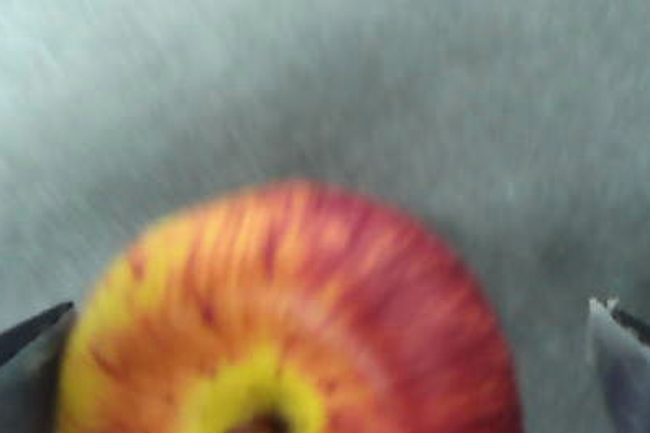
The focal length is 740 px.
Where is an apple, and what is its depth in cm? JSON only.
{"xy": [299, 396], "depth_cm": 9.9}
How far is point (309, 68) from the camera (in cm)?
17.8
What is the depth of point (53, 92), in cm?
18.3
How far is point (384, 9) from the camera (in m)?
0.181
